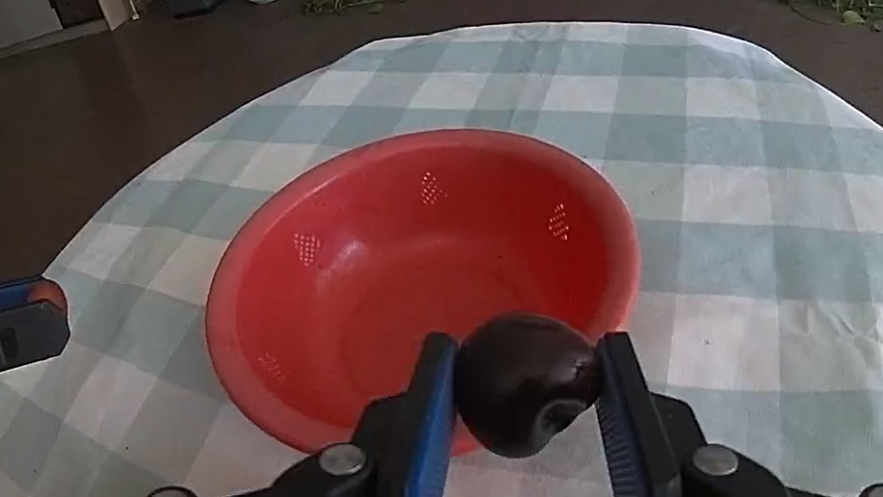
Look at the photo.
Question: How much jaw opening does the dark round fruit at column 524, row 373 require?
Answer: It measures about 1.1 inches.

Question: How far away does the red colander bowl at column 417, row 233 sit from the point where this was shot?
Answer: Maybe 13.2 inches.

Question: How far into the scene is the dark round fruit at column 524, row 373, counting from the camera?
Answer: Approximately 4.1 inches.

